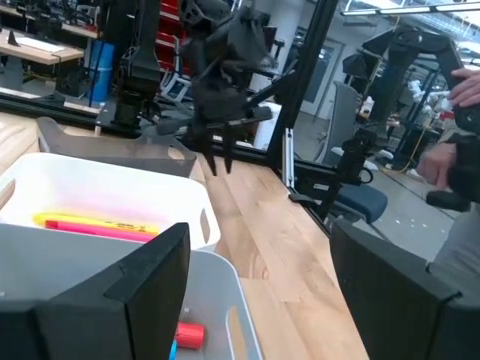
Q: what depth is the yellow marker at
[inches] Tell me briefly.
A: The camera is 14.3 in from the yellow marker.
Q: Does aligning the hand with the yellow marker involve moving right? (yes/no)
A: no
